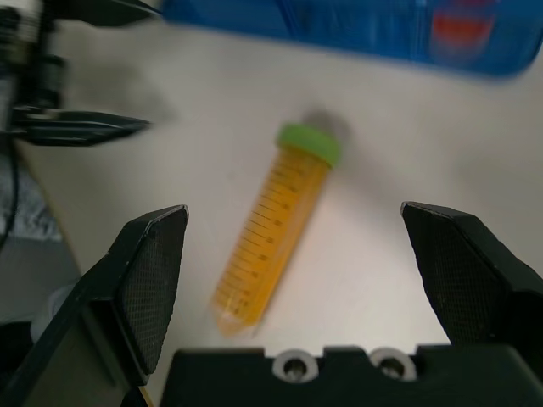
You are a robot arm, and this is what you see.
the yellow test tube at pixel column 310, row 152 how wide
0.029 meters.
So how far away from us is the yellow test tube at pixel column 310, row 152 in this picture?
0.172 meters.
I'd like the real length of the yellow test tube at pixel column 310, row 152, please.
0.120 meters.
